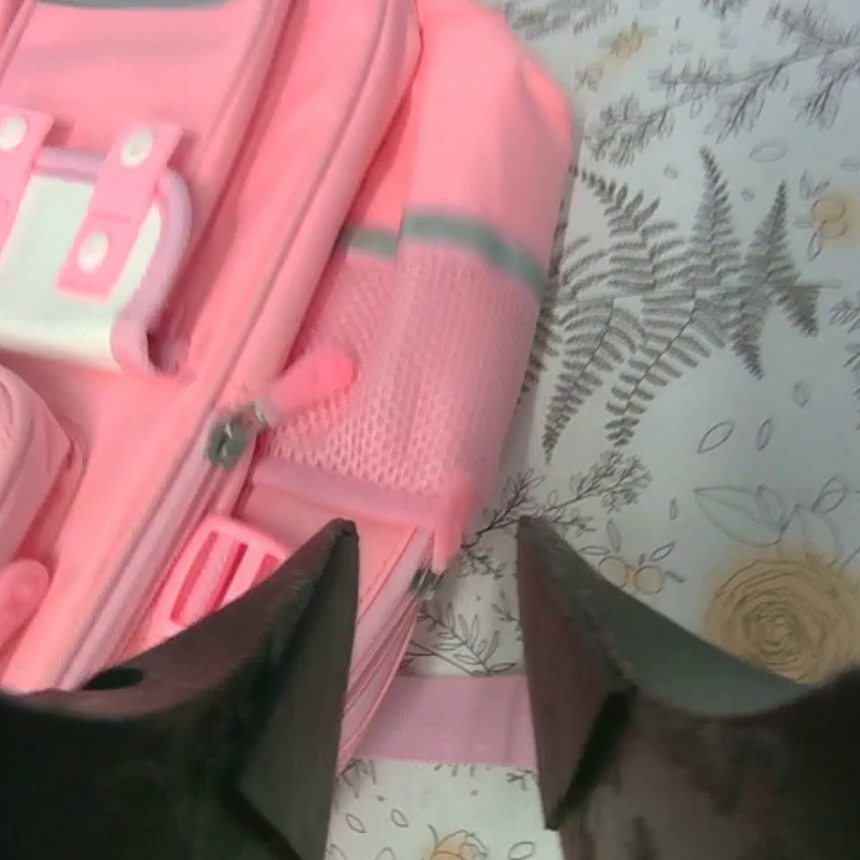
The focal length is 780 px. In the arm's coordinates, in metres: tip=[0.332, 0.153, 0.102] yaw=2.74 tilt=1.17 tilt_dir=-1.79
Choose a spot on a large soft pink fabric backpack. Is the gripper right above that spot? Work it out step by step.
Large soft pink fabric backpack: pixel (154, 398)
Where the gripper would land: (566, 574)
Gap right in the image ≈ -0.094 m
Gap up in the image ≈ 0.044 m
Image right, in the arm's axes = (cos(yaw), sin(yaw)) = (cos(2.74), sin(2.74)) = (-0.920, 0.391)
Image up, in the arm's axes = (-sin(yaw), cos(yaw)) = (-0.391, -0.920)
Move = gap right * image right + gap up * image up = -0.094 * (-0.920, 0.391) + 0.044 * (-0.391, -0.920) = (0.069, -0.077) m
Goal = tip + move = (0.332, 0.153) + (0.069, -0.077) = (0.401, 0.076) m
Length of the move = sqrt(0.069^2 + (-0.077)^2) = 0.103 m
Lined up (within 0.02 m)? 0.103 >= 0.02, so no
